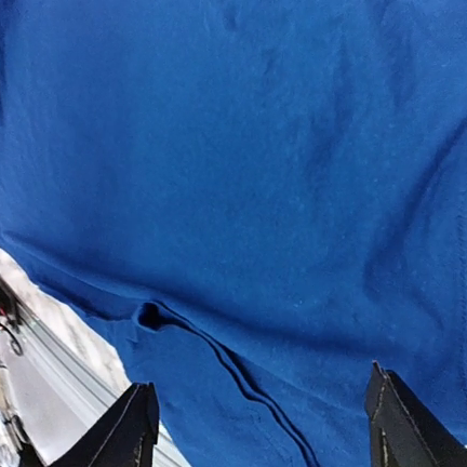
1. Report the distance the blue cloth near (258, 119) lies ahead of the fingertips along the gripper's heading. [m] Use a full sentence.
Measured along the approach axis, the fingertips are short of the blue cloth near (258, 119) by 0.109 m.
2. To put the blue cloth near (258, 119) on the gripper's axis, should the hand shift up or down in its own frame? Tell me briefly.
Shift up.
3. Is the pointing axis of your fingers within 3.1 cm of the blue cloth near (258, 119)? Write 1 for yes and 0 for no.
0
